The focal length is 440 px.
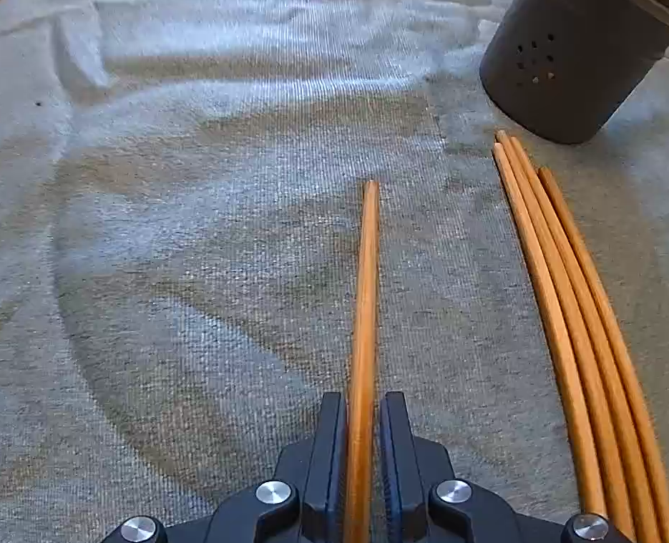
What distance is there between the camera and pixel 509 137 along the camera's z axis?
0.191m

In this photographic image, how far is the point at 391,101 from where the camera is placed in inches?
7.47

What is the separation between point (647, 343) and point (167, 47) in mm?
268

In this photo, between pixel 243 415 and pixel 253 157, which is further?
pixel 253 157

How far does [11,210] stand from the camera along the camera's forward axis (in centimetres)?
14.4

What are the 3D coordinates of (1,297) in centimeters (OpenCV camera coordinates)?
(-12.3, 0.8, 12.8)

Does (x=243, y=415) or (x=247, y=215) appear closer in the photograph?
(x=243, y=415)

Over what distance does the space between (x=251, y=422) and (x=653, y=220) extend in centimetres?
21.2

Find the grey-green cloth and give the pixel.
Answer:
(152,172)

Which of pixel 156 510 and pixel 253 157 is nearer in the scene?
pixel 156 510

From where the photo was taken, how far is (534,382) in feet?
0.453

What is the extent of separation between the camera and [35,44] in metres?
0.195

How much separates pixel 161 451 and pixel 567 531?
4.25 inches

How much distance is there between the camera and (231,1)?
22.1cm

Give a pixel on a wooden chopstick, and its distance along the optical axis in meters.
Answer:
(365, 302), 0.141 meters

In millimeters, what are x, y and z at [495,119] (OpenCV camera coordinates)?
(78, -76, 197)

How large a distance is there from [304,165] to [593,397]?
0.456 ft

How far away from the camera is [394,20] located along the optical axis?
0.227 m

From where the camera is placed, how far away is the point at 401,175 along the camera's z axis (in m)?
0.172

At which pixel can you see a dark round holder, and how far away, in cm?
(574, 52), 15.2 cm
